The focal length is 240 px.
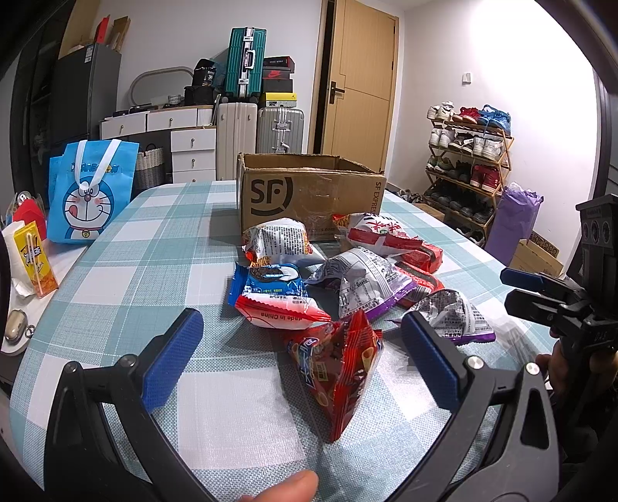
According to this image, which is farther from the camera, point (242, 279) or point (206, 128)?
point (206, 128)

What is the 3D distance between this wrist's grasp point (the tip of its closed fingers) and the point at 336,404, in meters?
0.087

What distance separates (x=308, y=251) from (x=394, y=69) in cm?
359.7

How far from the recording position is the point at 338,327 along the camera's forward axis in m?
0.165

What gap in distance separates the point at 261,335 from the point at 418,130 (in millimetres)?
3233

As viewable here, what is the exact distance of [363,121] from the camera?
9.251 ft

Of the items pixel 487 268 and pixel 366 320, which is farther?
pixel 487 268

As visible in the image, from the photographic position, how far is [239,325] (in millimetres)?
246

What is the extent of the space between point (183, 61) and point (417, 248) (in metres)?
2.985

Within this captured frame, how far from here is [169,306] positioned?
0.253 m

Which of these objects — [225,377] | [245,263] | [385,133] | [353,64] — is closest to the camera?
[225,377]

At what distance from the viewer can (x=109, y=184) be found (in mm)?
523

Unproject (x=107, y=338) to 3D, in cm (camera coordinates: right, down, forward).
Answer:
(-22.1, 11.0, 18.6)

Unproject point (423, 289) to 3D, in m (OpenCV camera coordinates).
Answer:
(0.155, 0.060, 0.270)

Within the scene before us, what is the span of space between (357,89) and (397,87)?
0.760 metres

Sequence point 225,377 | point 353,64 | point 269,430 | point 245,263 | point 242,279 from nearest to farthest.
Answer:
point 269,430
point 225,377
point 242,279
point 245,263
point 353,64

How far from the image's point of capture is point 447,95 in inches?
77.77

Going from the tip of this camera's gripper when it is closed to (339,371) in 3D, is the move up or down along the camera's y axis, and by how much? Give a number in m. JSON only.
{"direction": "down", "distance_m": 0.058}

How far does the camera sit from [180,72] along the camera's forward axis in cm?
189.7

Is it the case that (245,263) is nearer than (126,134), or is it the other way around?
(245,263)

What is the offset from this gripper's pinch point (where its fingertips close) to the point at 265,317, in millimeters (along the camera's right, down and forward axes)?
(-31, 30, 66)

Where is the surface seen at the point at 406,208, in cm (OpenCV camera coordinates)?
(31.2, -10.0, 65.8)

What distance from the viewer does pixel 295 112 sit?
195.5 cm

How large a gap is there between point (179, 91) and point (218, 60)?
0.578m

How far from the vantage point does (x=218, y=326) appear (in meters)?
0.240

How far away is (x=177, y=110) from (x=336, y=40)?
2061mm

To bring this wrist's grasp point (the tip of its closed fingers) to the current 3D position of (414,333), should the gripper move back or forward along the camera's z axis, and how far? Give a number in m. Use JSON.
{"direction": "back", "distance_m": 0.040}
